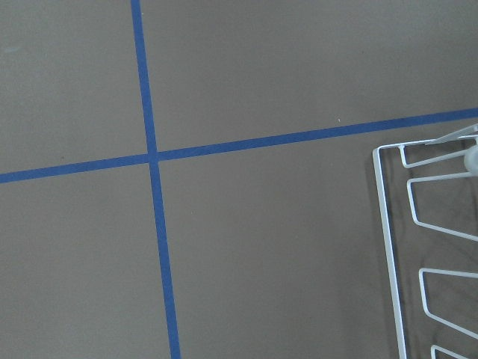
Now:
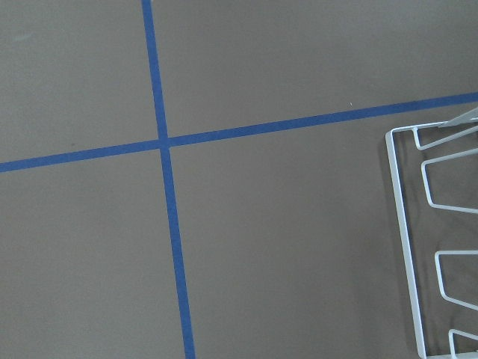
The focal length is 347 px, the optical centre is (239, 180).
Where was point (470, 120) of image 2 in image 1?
[458, 138]
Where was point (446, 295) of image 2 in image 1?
[429, 311]
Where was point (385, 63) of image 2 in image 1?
[374, 80]
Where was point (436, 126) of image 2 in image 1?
[423, 143]
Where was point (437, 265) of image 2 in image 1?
[421, 282]
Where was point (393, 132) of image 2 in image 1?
[380, 149]
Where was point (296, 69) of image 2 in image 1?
[285, 84]
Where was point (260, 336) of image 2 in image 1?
[245, 349]
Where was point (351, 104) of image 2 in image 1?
[339, 120]
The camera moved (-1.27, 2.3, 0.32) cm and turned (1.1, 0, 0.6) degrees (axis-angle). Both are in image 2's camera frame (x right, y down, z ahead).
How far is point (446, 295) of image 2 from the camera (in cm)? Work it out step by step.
Match in image 1: (429, 311)
Lens distortion: small
With the camera's turn undone = (429, 311) rotated by (-1.1, 0, -0.6) degrees = (432, 317)
Shift in y = 317 - 295 = 22 px
Pixels from centre = 317 - 180 = 137 px
Depth = (focal length * move down - pixels from centre * move ahead) / shift = (347 * 2.3 - 137 * 0.32) / 22 = (798.1 - 43.84) / 22 = 754.26 / 22 = 34.3 cm
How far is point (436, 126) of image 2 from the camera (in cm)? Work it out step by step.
Match in image 1: (423, 143)
Lens distortion: small
With the camera's turn undone = (423, 143) rotated by (-1.1, 0, -0.6) degrees = (422, 148)
Shift in y = 148 - 126 = 22 px
Pixels from centre = 148 - 180 = -32 px
Depth = (focal length * move down - pixels from centre * move ahead) / shift = (347 * 2.3 - (-32) * 0.32) / 22 = (798.1 - (-10.24)) / 22 = 808.34 / 22 = 36.7 cm
